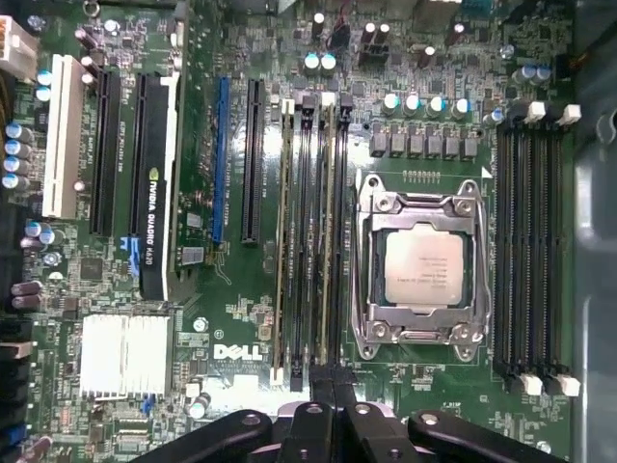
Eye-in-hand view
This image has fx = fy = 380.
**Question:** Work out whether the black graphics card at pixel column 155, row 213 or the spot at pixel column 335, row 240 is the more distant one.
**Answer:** the spot at pixel column 335, row 240

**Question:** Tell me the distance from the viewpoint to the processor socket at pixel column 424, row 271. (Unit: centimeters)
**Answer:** It's roughly 21.0 cm from the lens.

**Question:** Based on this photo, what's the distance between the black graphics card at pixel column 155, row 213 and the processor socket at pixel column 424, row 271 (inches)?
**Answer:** 5.6 in

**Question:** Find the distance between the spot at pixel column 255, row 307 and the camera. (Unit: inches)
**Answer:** The camera is 8.4 in from the spot at pixel column 255, row 307.

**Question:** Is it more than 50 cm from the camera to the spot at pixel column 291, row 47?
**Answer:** Nope

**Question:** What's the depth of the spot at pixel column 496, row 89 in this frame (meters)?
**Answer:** 0.223 m or so.

